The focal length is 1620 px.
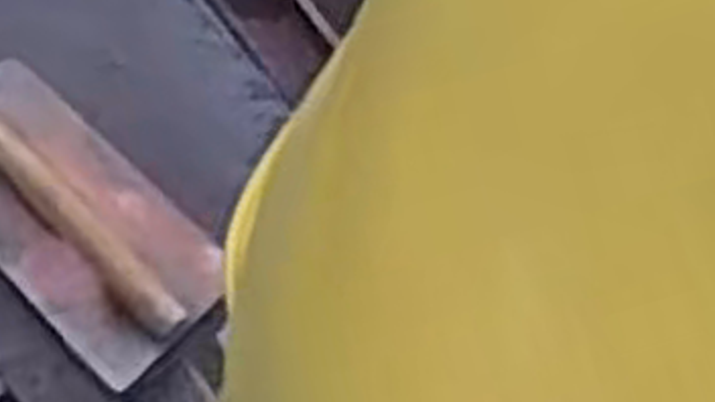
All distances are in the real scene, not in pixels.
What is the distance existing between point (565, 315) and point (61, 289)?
1.144m

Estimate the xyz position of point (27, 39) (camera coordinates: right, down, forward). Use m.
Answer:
(-0.302, -0.147, 1.463)

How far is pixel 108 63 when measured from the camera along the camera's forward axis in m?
1.474

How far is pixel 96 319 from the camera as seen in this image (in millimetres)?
1398

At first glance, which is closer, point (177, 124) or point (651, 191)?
point (651, 191)

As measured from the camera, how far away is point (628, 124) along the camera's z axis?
277 mm

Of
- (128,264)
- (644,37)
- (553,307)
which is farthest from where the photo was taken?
(128,264)

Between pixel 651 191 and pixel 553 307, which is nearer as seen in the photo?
pixel 651 191

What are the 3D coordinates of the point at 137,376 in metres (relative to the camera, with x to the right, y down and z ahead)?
(-0.188, 0.150, 1.381)

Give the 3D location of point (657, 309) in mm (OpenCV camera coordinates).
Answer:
(51, 19, 280)

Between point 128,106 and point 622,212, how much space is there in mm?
1216

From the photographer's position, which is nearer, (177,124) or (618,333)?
(618,333)

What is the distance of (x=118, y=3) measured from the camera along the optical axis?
1490 mm

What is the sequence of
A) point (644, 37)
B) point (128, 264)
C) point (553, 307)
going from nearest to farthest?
point (644, 37), point (553, 307), point (128, 264)

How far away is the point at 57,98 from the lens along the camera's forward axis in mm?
1456

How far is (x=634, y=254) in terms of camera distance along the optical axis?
0.928ft

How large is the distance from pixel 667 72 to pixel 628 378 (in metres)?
0.057

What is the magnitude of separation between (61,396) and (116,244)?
0.141m

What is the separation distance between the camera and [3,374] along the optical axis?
4.518ft

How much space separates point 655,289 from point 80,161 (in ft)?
3.947

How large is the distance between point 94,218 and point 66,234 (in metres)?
0.029

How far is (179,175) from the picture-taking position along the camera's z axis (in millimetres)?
1456

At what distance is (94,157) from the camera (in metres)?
1.446
